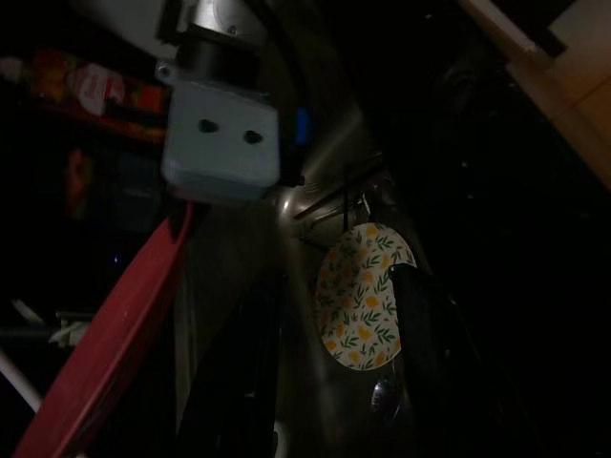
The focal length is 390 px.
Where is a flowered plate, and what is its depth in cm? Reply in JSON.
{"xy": [355, 310], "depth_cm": 50.3}
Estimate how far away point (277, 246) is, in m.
0.660
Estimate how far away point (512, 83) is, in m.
0.155
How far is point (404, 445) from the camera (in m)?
0.424
